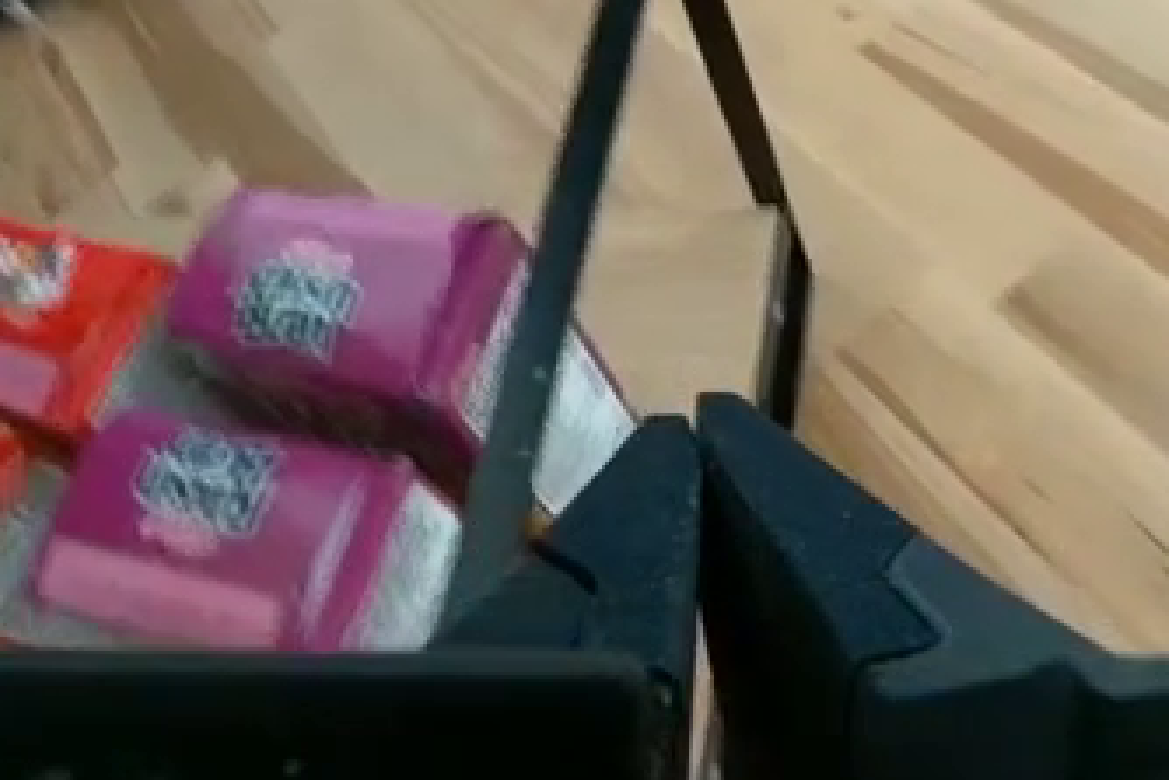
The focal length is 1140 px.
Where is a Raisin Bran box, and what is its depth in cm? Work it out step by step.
Location: (26, 330)
Opposite edges: (26, 425), (99, 244)
Size in the image = √((99 − 26)² + (425 − 244)²) = 195 px
Real size ≈ 4.4 cm
Depth = focal length × real size ÷ size in the image = 1140 × 4.4 ÷ 195 = 25.7 cm
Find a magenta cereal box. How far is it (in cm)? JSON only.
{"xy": [236, 540], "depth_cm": 20.0}
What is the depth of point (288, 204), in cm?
24.5
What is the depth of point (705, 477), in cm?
8.7
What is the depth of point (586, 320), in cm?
35.5
